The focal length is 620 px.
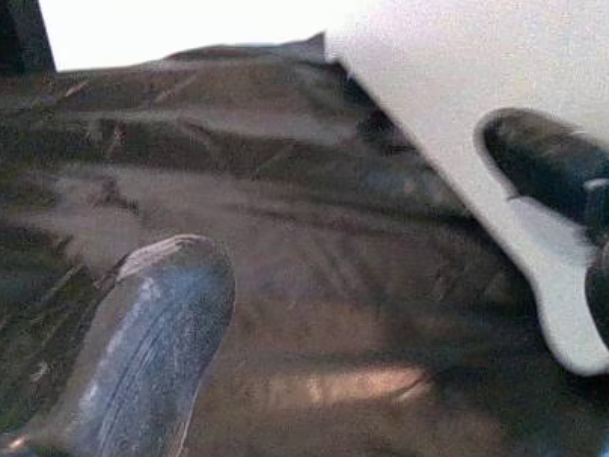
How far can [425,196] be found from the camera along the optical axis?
39.8 cm

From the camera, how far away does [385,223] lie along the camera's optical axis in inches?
14.63

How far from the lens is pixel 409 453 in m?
0.223

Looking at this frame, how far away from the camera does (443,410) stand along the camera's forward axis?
0.240 meters

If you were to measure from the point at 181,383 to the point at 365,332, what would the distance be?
0.209m

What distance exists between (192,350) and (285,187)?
32.8 cm

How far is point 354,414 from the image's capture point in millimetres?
241

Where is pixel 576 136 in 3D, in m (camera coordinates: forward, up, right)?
(0.195, 0.031, 0.091)

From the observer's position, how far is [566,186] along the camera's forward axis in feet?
0.615

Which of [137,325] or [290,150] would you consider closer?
[137,325]

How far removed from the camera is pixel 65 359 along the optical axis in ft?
0.218

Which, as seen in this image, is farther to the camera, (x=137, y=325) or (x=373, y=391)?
(x=373, y=391)

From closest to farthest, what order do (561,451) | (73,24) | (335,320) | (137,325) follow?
(137,325) → (561,451) → (335,320) → (73,24)

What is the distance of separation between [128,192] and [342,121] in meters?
0.192

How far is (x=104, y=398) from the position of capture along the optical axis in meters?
0.064

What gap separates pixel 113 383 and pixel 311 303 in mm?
241

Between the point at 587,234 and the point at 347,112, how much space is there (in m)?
0.366

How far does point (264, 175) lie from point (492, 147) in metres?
0.226

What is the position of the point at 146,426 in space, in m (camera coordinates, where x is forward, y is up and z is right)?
(0.072, -0.023, -0.018)

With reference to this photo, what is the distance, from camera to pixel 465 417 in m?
0.237

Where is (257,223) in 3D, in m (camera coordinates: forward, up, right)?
(0.372, 0.003, -0.027)

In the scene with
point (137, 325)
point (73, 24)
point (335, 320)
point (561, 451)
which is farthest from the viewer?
point (73, 24)

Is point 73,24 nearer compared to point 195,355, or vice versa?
point 195,355
